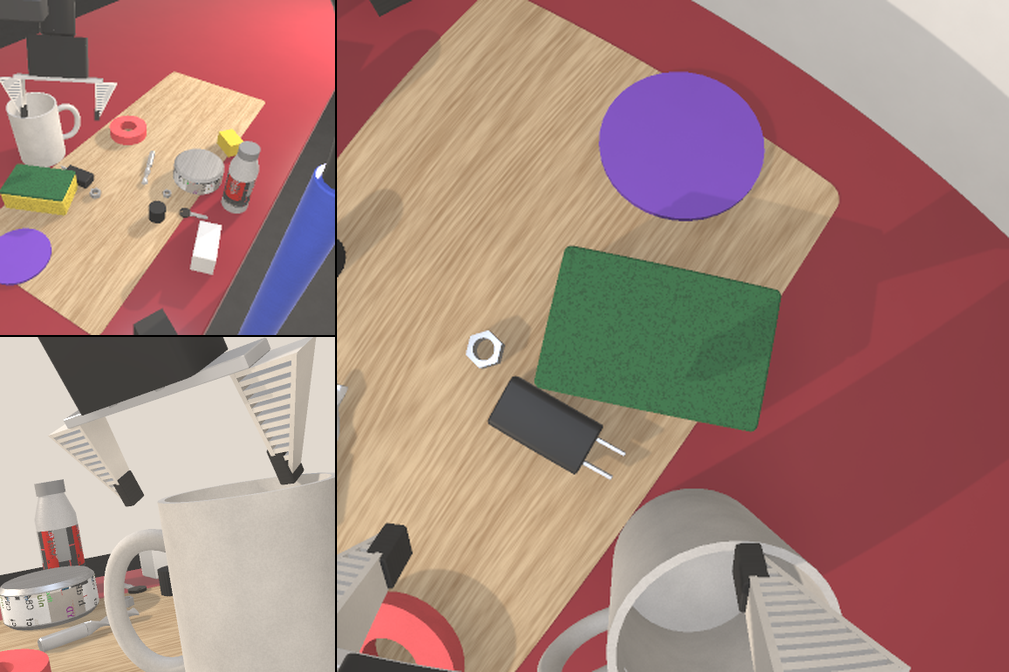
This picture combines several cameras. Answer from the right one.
[request] If I'm looking through this camera, how far away is the charger near x=547, y=426?
[reply] 9.7 in or so.
[request] What's the distance to the mug near x=684, y=596 from the camera position?
[reply] The mug near x=684, y=596 sits about 10.1 in away.
[request] What's the distance from my viewpoint to the nut near x=475, y=345?
[reply] Around 10.2 in.
[request] Guess how far the sponge near x=659, y=339 is from the lens.
[reply] Depth: 9.2 in.
[request] For this image, determine the depth of the surface at x=597, y=474.
[reply] About 10.4 in from the camera.
[request] Checking: how far is the surface at x=557, y=535 from my camera right now?
[reply] The surface at x=557, y=535 sits about 10.2 in away.
[request] How far would I have to move to get from the sponge near x=659, y=339 to the surface at x=597, y=474 in a straight line?
[reply] Just about 3.0 in.
[request] Depth of the surface at x=687, y=630 from the viewer?
[reply] That's 10.0 in.
